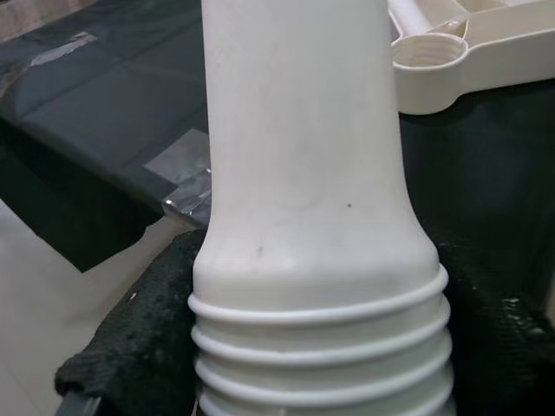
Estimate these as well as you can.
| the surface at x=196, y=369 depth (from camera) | 6.5 cm |
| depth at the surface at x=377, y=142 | 6.3 cm |
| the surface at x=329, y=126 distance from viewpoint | 6.0 cm |
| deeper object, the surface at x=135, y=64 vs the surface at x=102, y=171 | the surface at x=135, y=64 |
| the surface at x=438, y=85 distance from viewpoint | 25.0 cm |
